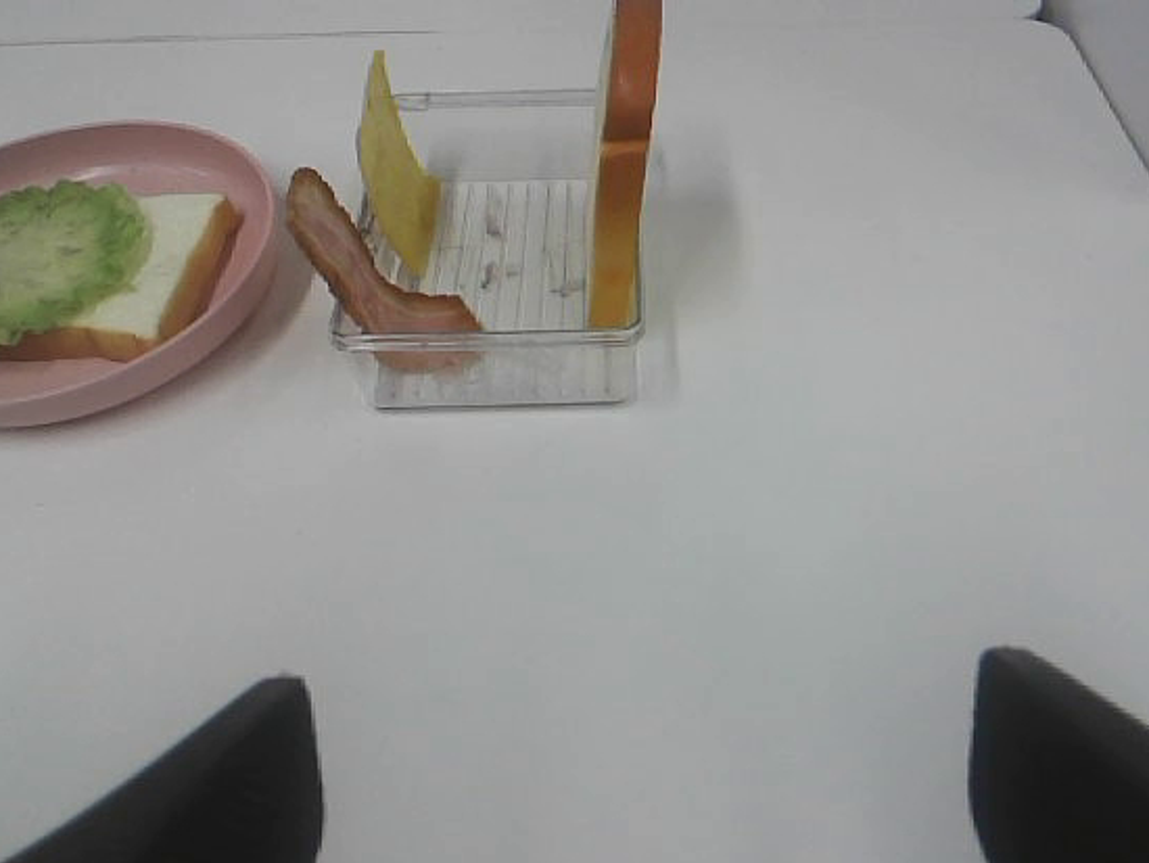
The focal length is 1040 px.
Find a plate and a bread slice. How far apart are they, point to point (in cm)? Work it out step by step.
Plate: pixel (153, 157), depth: about 57.7 cm
Bread slice: pixel (138, 318), depth: about 48.1 cm
Difference across the image: about 10.8 cm
Depth difference = 57.7 - 48.1 = 9.6 cm
Straight-line distance = sqrt(difference across the image^2 + depth difference^2) = sqrt(10.8^2 + 9.6^2) = 14.4 cm
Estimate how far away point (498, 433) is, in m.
0.46
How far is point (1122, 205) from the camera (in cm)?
55.8
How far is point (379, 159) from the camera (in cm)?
50.0
